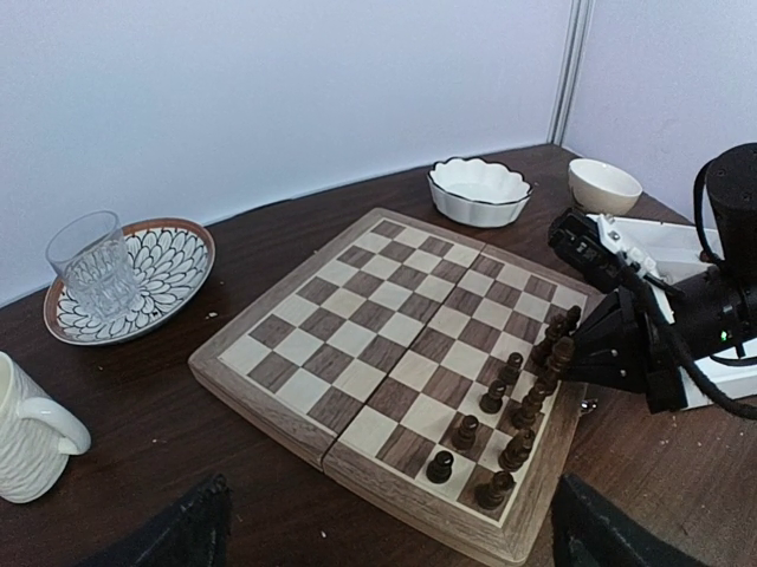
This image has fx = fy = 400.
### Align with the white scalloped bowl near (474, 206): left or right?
right

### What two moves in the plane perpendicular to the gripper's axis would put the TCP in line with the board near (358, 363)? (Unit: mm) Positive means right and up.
[-27, -85]

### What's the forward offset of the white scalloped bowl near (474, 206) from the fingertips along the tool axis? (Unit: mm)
404

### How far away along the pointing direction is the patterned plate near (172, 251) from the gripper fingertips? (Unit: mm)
338

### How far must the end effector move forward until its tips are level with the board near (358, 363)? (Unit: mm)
189

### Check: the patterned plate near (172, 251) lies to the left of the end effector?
Yes

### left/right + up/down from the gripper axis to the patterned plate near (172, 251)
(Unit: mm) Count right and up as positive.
[-261, -39]

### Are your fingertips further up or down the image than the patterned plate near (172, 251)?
Down

